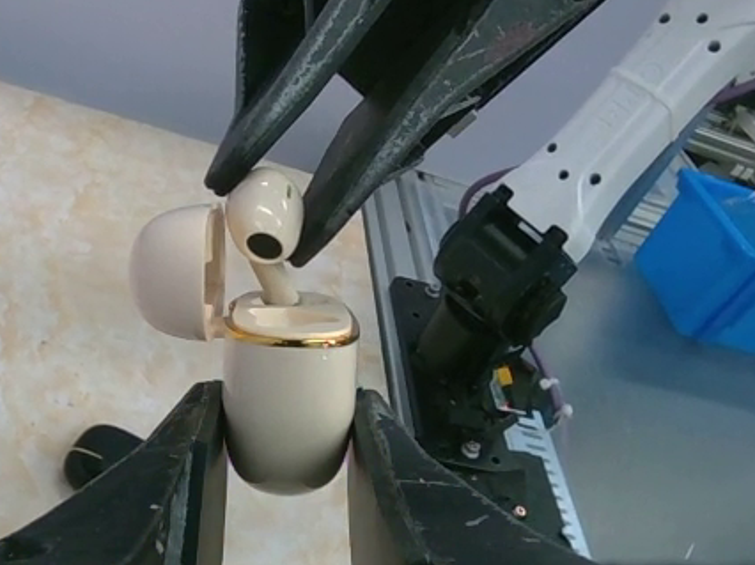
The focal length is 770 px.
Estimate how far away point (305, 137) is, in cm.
83.1
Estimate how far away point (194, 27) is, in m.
0.741
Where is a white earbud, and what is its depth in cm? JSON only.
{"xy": [263, 204], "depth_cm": 13.6}
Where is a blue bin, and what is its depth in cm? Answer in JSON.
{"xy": [754, 300], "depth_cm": 73.7}
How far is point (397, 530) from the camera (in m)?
0.081
